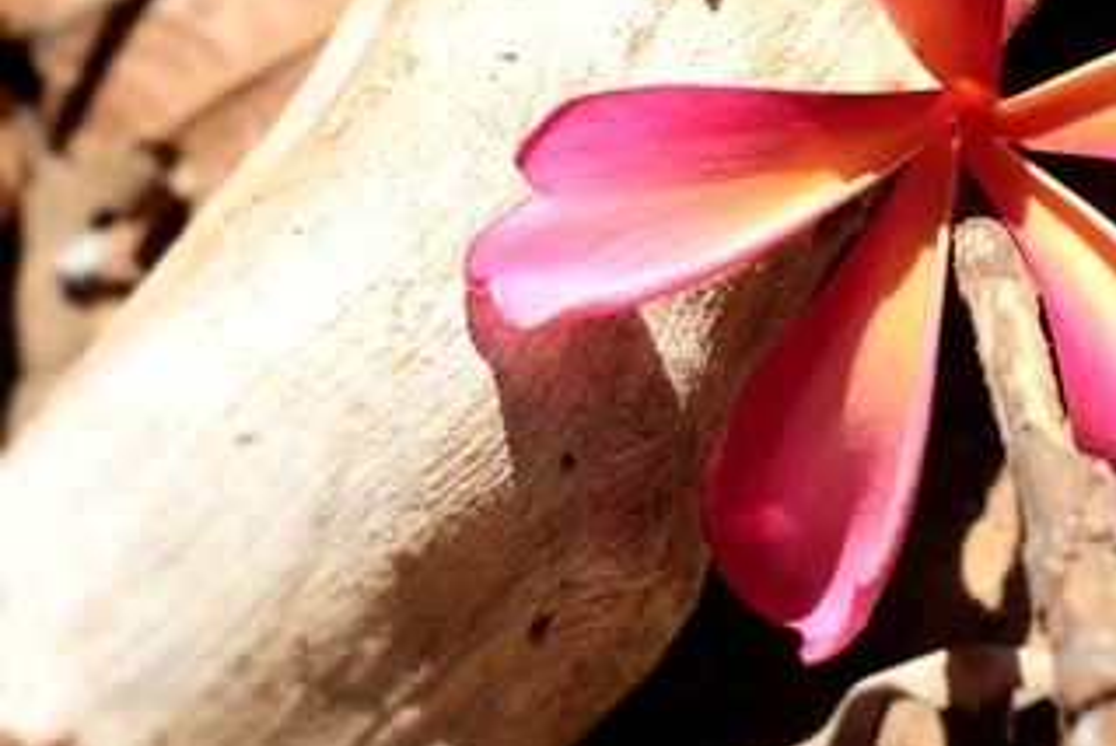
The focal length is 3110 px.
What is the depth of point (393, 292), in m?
0.201
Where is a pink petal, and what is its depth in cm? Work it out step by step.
Location: (837, 429)
Opposite edges: (774, 618), (932, 145)
Apparent span = √((932 − 774)² + (618 − 145)²) = 499 px
Real span ≈ 3.2 cm
Depth = focal length × real span ÷ apparent span = 3110 × 3.2 ÷ 499 = 19.9 cm
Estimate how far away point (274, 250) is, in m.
0.205
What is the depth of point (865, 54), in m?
0.211
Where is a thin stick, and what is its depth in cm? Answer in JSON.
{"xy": [1089, 709], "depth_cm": 17.6}
